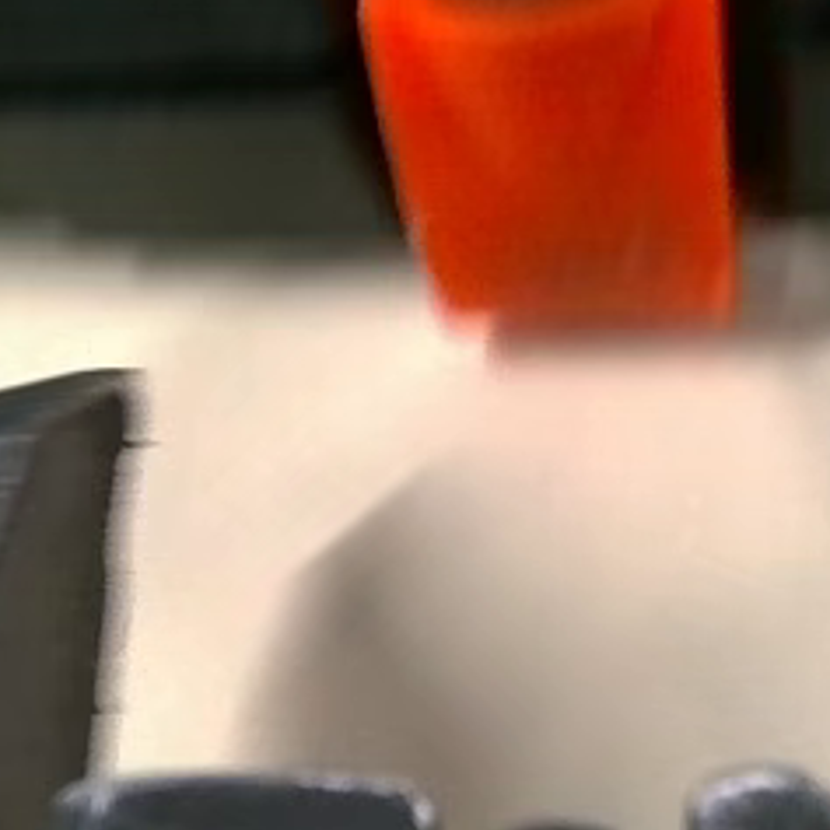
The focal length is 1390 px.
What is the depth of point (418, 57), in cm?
10.5
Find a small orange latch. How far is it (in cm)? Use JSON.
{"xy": [541, 19], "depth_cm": 9.9}
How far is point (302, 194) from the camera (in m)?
0.130
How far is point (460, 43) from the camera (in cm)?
10.1
